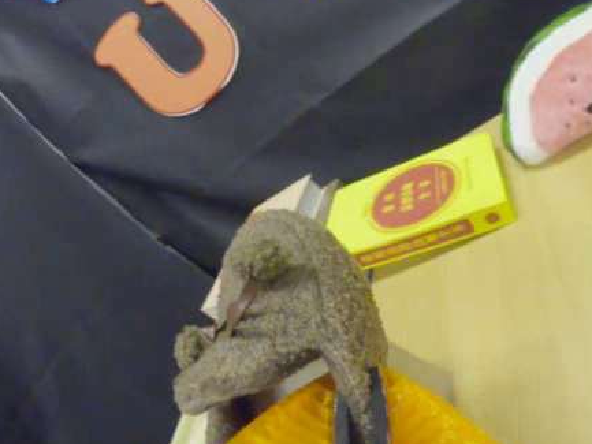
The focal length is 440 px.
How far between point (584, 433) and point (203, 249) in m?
1.072

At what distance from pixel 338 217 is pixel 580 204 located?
34.6 centimetres

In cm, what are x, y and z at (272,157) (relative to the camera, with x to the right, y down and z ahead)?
(-5.3, -16.0, 96.5)

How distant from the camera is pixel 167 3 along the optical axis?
793 mm

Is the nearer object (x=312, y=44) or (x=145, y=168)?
(x=312, y=44)

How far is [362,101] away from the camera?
82.7 centimetres

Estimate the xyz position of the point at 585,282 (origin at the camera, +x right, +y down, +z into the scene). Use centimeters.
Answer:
(26.8, 7.4, 34.8)

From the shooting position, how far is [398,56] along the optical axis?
0.748 meters

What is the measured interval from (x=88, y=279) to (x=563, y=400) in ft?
3.460

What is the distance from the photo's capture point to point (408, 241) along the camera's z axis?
53.7 cm

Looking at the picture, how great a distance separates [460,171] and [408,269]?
16.6 cm

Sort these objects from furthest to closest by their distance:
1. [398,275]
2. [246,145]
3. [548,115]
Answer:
[246,145], [398,275], [548,115]

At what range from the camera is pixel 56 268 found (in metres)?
0.990

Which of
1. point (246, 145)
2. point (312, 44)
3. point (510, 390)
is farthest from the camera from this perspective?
point (246, 145)

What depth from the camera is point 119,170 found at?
3.532ft

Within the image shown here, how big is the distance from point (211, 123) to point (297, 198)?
36.4cm

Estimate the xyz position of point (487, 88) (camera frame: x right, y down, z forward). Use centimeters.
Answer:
(35.6, -28.7, 73.8)

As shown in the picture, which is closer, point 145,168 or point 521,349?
point 521,349

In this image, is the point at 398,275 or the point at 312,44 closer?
the point at 398,275

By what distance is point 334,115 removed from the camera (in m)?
0.862

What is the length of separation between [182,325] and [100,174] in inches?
19.90

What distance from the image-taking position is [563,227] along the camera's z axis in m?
0.415

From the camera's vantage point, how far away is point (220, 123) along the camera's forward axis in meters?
0.945
